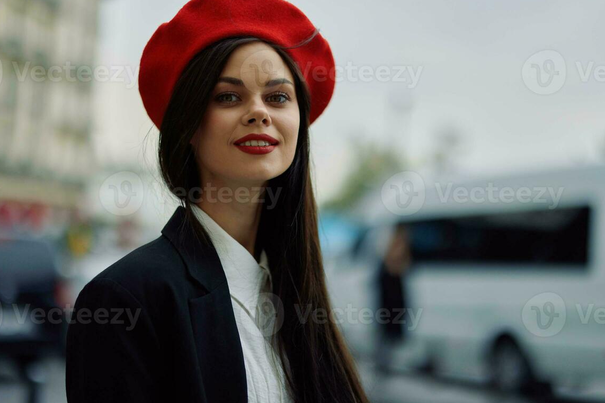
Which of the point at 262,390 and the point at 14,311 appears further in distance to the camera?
the point at 14,311

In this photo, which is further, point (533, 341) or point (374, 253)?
point (374, 253)

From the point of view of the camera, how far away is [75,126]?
155 feet

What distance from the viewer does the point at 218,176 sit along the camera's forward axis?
1.76 m

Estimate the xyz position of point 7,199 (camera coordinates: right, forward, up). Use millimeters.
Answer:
(-15231, 38460, 109)

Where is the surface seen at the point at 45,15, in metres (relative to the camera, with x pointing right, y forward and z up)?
(-15.07, 43.84, 10.93)

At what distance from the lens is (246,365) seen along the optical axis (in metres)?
1.64

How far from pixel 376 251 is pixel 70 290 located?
4.30m

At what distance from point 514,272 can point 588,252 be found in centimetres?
106

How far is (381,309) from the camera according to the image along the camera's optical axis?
8.74 m

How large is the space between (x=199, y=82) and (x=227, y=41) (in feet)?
0.37

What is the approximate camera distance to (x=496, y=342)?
904 cm

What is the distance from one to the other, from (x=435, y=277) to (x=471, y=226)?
2.99 ft

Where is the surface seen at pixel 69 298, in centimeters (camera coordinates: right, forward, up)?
(-296, 947, -124)

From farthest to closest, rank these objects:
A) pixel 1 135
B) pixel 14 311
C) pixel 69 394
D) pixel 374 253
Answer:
1. pixel 1 135
2. pixel 374 253
3. pixel 14 311
4. pixel 69 394

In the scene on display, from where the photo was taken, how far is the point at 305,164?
1.94 meters

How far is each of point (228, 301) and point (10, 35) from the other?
1663 inches

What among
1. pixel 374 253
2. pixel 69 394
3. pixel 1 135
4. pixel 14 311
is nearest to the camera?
pixel 69 394

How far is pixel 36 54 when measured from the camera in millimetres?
42088

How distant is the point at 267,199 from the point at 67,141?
47.3 metres

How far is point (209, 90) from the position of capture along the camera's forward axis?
65.0 inches

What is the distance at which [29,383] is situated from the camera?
16.6 ft

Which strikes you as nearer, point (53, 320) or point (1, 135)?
point (53, 320)
